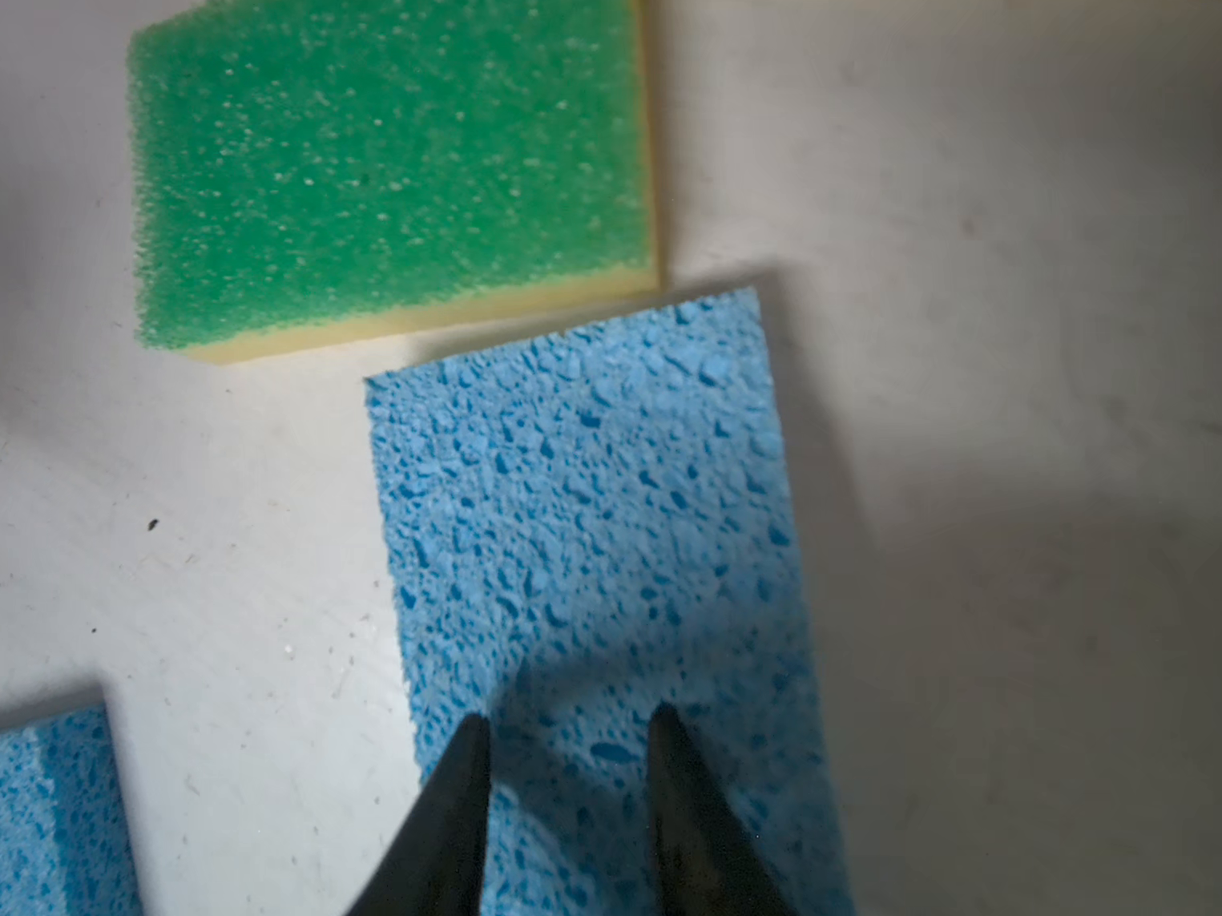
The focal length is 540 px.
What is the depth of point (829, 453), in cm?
9.4
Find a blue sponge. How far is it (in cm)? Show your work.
Location: (580, 464)
Endpoints: (404, 663), (802, 604)
Span in the image = sqrt((802 - 404)^2 + (663 - 604)^2) = 402 px
Physical span ≈ 7.3 cm
Distance = focal length * physical span / span in the image = 540 * 7.3 / 402 = 9.8 cm
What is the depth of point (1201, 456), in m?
0.079
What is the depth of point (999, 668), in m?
0.086
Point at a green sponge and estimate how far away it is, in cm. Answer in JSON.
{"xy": [393, 167], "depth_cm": 10.0}
